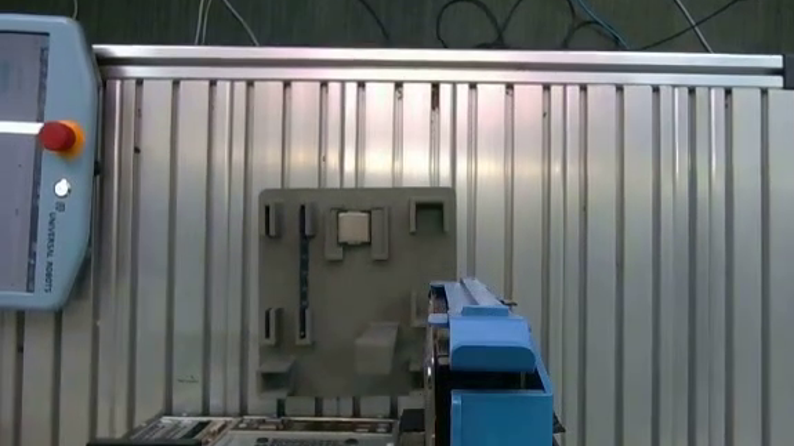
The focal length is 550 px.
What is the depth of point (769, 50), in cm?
145.7
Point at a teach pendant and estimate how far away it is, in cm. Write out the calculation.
Location: (35, 162)
Edges: (50, 15), (50, 309)
Span in the image = 309 - 15 = 294 px
True span ≈ 29.6 cm
Distance from the camera = focal length * true span / span in the image = 550 * 29.6 / 294 = 55.4 cm
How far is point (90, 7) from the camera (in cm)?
144.4
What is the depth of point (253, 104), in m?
0.587
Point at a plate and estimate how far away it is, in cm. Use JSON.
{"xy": [318, 341], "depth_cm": 57.2}
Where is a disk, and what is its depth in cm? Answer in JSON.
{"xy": [486, 398], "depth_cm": 11.0}
